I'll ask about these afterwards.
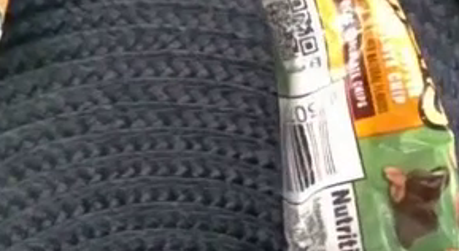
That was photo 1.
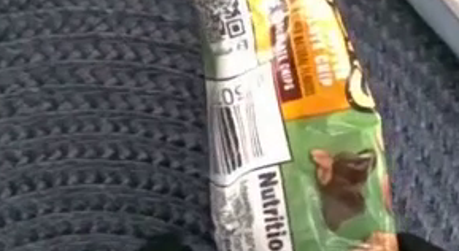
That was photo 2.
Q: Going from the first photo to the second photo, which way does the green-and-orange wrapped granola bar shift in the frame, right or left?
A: left
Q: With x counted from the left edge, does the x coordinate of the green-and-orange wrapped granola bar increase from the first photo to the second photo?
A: no
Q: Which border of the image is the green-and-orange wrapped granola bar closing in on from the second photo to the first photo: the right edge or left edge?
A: right edge
